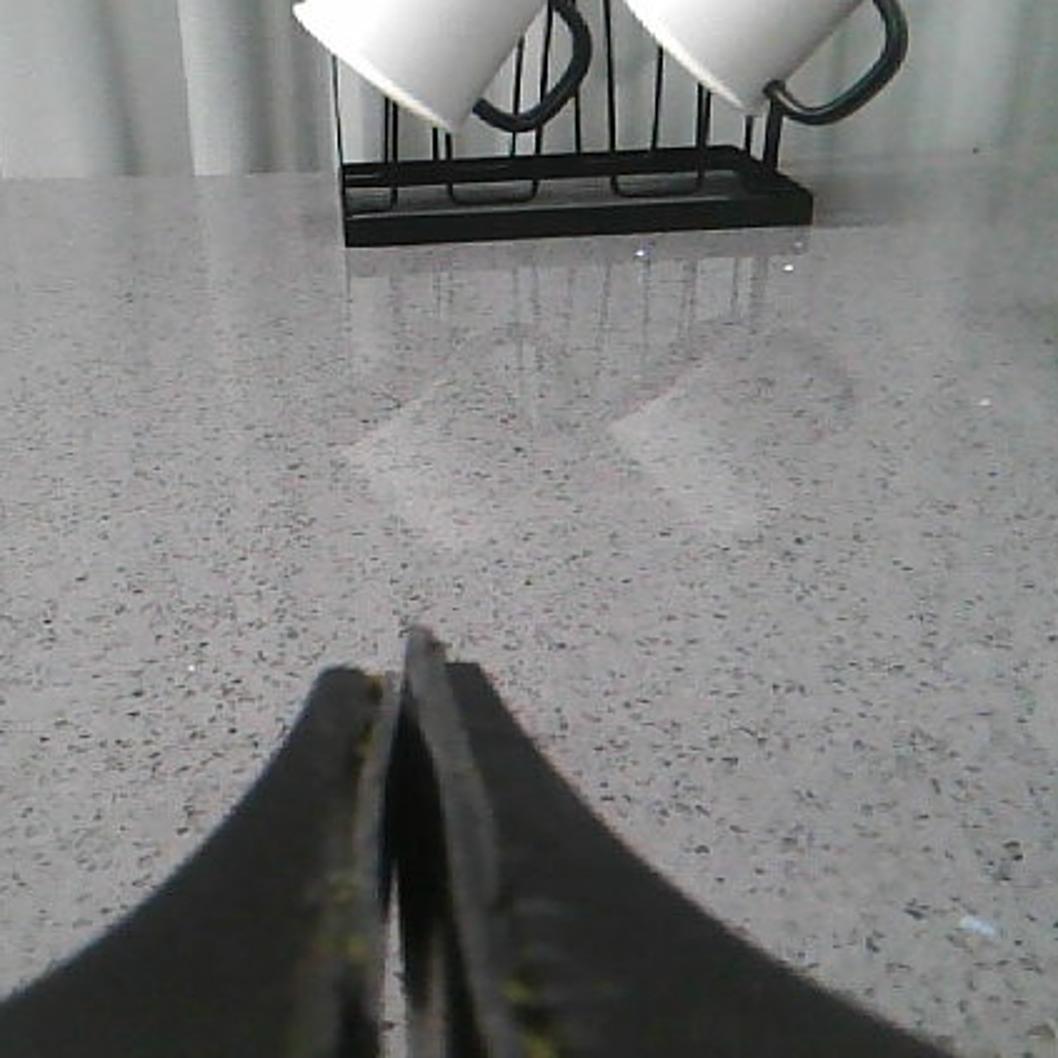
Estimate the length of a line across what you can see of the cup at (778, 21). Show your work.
Actual size ≈ 11.0 cm
Opposite edges: (641, 21), (904, 21)
Size in the image = 904 - 641 = 263 px
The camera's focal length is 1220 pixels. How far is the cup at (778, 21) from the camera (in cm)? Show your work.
Distance = focal length * actual size / size in the image = 1220 * 11.0 / 263 = 51.0 cm
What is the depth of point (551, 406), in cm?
39.6
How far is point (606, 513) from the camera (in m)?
0.326
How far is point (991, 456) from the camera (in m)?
0.350
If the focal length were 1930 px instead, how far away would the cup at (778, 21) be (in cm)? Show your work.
Distance = focal length * actual size / size in the image = 1930 * 11.0 / 263 = 80.7 cm
